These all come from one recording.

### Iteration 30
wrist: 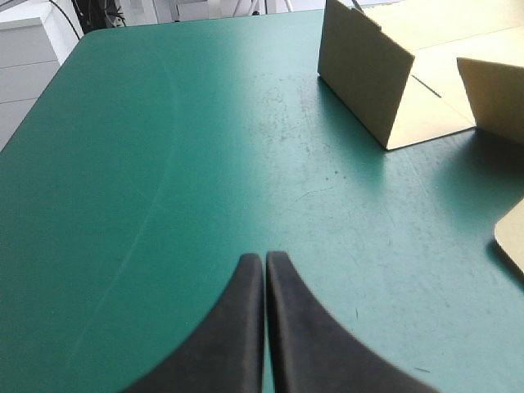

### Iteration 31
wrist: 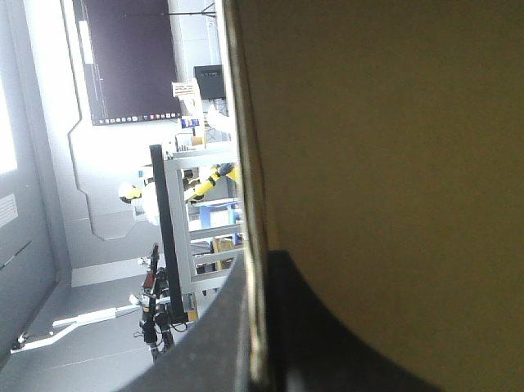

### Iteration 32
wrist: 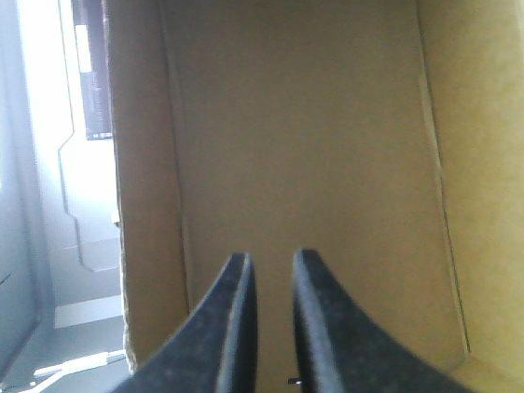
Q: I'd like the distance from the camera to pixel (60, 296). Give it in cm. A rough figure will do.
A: About 422 centimeters.
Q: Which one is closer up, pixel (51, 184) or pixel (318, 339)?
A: Pixel (318, 339).
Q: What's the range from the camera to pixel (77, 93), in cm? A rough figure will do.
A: About 392 centimeters.
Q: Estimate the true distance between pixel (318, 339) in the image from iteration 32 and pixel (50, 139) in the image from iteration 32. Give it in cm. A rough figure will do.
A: About 430 centimeters.
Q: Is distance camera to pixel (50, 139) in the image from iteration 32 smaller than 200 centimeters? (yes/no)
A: No.
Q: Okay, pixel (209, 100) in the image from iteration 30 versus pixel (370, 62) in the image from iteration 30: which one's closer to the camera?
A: Pixel (370, 62) in the image from iteration 30.
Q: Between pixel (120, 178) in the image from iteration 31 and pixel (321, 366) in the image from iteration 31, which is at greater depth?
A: Pixel (120, 178) in the image from iteration 31.
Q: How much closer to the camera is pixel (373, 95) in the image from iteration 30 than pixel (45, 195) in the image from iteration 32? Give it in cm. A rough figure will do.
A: 358 centimeters.
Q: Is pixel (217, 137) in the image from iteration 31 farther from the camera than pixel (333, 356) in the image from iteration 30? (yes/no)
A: Yes.
